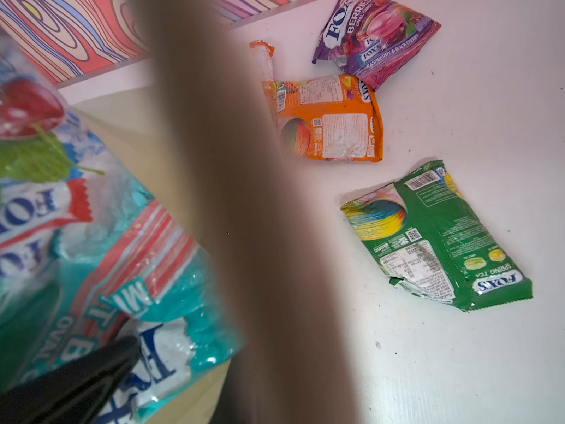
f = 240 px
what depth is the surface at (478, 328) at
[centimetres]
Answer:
30.3 centimetres, roughly.
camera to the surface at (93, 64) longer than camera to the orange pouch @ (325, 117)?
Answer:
yes
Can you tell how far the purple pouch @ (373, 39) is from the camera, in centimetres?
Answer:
That's 34.7 centimetres.
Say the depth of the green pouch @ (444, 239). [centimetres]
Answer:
I'd estimate 29.4 centimetres.
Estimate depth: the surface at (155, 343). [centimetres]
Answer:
About 8.9 centimetres.
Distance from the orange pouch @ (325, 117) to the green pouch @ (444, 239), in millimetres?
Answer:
roughly 199 millimetres
